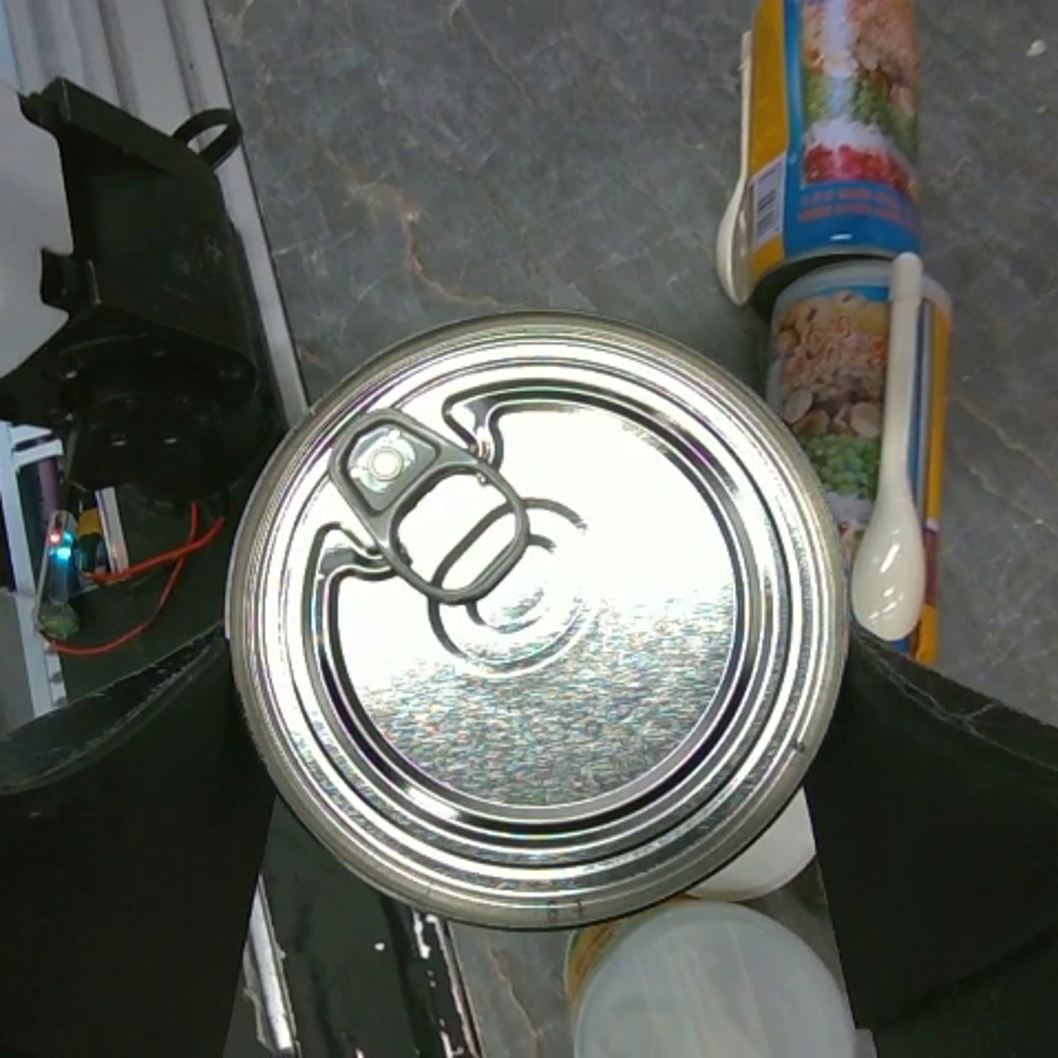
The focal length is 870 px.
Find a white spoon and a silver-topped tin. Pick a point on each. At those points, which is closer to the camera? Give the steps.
White spoon: pixel (891, 562), depth: about 27.3 cm
Silver-topped tin: pixel (537, 617), depth: about 11.8 cm
Comparison: 11.8 < 27.3
Closer to the camera: silver-topped tin
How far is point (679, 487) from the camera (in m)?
0.120
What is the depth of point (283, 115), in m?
0.393
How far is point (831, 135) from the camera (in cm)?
32.0
